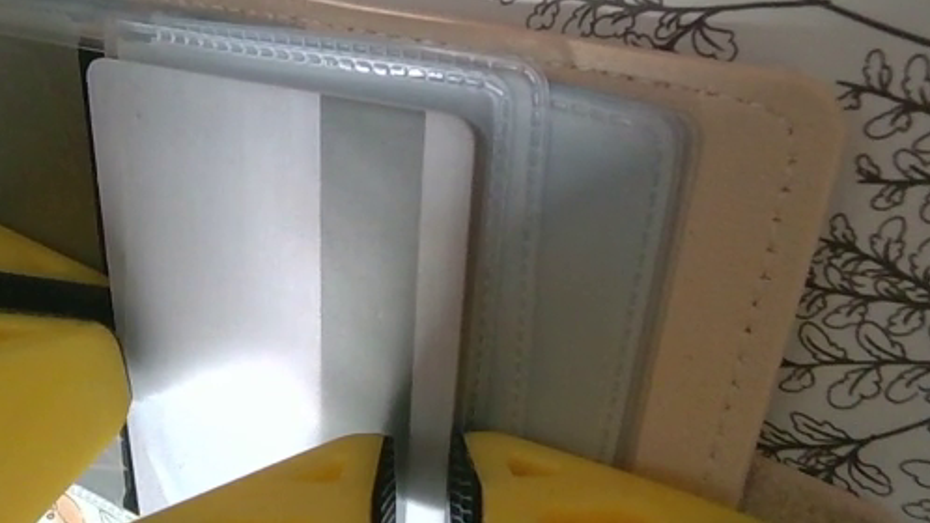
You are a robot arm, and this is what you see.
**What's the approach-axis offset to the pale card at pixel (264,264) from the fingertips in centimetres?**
1.2

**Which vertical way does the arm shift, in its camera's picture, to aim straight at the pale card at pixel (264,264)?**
up

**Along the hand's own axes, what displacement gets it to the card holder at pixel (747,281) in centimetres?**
3.2 right, then 3.3 up, then 0.8 back

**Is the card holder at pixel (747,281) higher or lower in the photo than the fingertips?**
higher

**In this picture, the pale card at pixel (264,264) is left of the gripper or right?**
left

